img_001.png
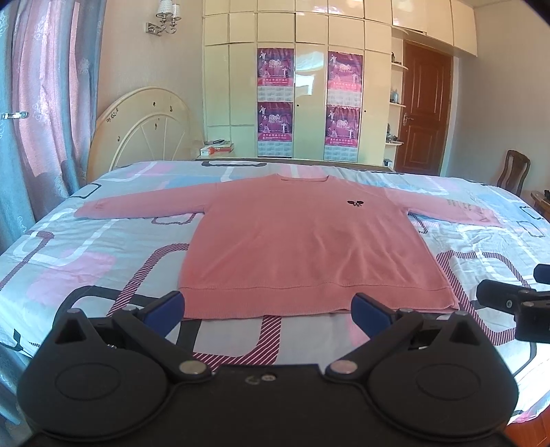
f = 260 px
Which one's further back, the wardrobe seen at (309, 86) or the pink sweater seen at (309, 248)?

the wardrobe

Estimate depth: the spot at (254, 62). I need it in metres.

about 2.32 metres

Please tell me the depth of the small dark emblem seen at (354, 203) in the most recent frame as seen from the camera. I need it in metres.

about 0.66 metres

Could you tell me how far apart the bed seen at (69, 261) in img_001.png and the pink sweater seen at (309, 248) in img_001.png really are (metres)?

about 0.50 metres

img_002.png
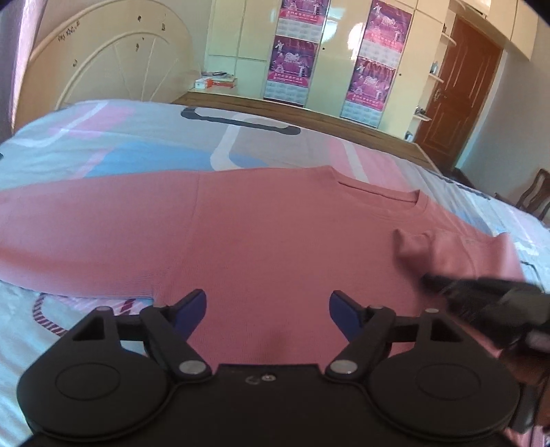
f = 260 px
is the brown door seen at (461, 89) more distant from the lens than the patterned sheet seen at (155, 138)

yes

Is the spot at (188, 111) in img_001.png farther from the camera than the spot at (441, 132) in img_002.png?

no

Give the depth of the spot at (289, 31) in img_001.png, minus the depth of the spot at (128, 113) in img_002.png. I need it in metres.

1.66 metres

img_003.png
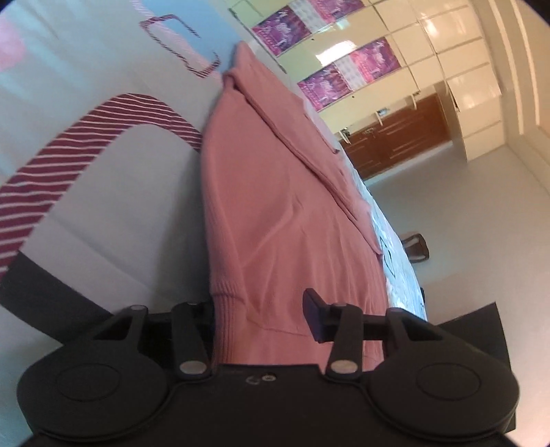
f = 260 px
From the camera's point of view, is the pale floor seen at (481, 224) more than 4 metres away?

no

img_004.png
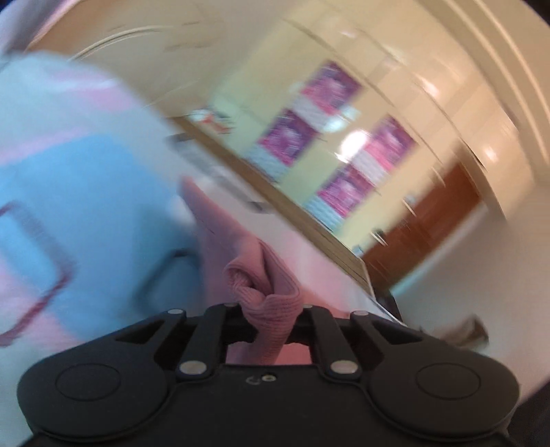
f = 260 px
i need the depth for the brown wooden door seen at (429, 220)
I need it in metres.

about 2.88 metres

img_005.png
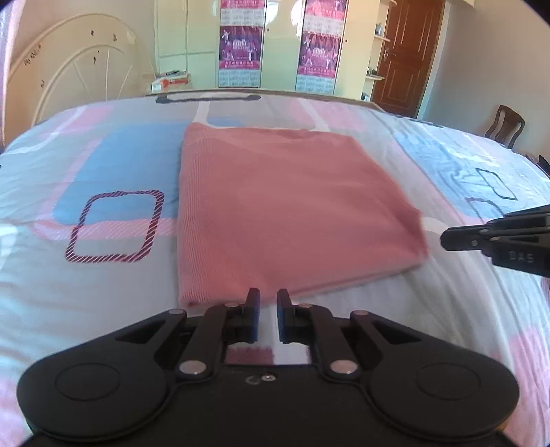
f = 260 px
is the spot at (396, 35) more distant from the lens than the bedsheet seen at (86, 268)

yes

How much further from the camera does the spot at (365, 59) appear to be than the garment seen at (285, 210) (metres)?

about 1.81 metres

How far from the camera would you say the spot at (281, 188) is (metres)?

about 0.27 metres

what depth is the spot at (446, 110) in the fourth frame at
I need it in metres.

about 1.90 metres

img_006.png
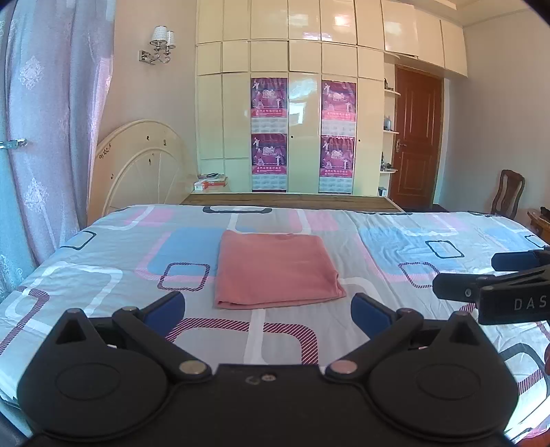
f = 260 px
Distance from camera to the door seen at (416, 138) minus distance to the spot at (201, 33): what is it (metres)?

about 0.86 metres

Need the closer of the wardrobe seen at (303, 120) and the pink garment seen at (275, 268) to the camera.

the pink garment

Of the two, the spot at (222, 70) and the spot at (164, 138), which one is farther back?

the spot at (222, 70)

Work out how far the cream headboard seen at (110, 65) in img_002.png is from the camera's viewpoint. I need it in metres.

about 0.78 metres

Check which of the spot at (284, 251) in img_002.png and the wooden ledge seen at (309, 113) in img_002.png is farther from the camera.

the wooden ledge seen at (309, 113) in img_002.png

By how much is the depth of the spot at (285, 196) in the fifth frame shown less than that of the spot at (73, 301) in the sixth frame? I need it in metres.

0.06 metres

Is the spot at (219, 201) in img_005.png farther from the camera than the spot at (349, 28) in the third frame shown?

no

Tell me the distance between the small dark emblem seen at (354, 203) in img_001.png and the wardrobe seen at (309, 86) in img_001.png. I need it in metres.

about 2.35 metres

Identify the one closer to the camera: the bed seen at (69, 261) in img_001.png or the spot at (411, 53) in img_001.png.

the bed seen at (69, 261) in img_001.png

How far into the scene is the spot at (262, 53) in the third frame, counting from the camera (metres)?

about 0.48 metres

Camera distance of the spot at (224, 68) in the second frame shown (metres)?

about 2.01 metres

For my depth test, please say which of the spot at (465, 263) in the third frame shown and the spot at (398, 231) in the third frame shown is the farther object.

the spot at (398, 231) in the third frame shown

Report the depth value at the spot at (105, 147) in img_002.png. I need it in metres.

about 0.34 metres

